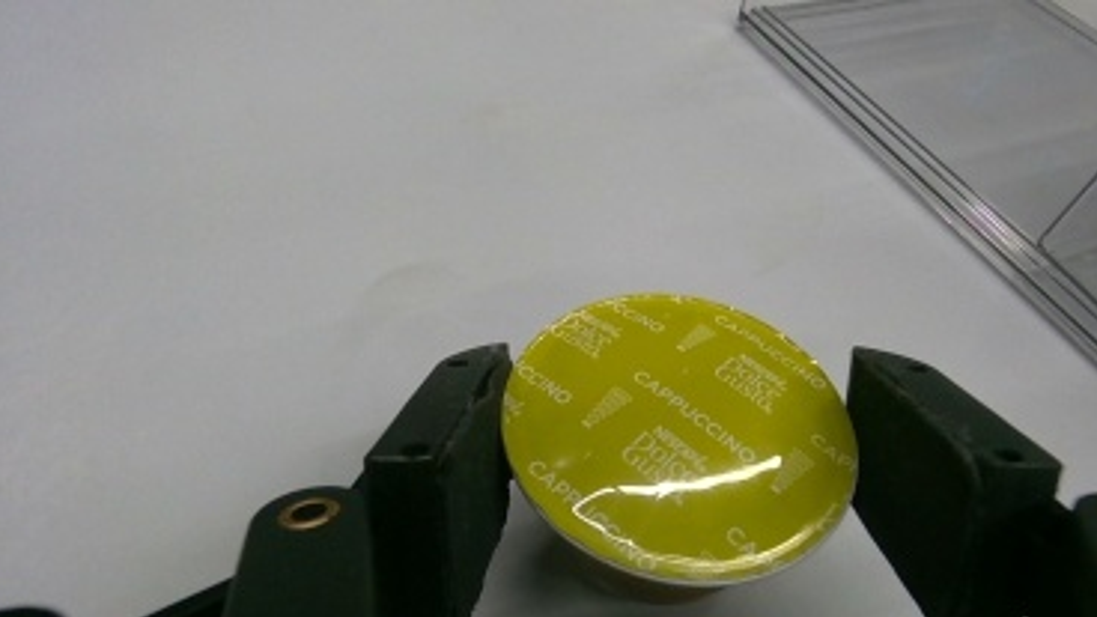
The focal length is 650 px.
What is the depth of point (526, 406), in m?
0.094
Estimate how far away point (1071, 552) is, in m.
0.065
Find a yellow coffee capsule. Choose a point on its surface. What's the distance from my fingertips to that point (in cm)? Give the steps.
Where the fingertips would meet: pixel (672, 394), depth ≈ 11.2 cm
Yellow coffee capsule: pixel (678, 433), depth ≈ 9.2 cm
Forward = object depth - fingertip depth = 9.2 - 11.2 = -2.0 cm
Right of the fingertips ≈ -0.1 cm
Down from the fingertips ≈ 0.4 cm
Distance = √(forward² + right² + down²) = √((-2.0)² + (-0.1)² + 0.4²) = 2.0 cm
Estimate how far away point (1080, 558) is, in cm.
6.3
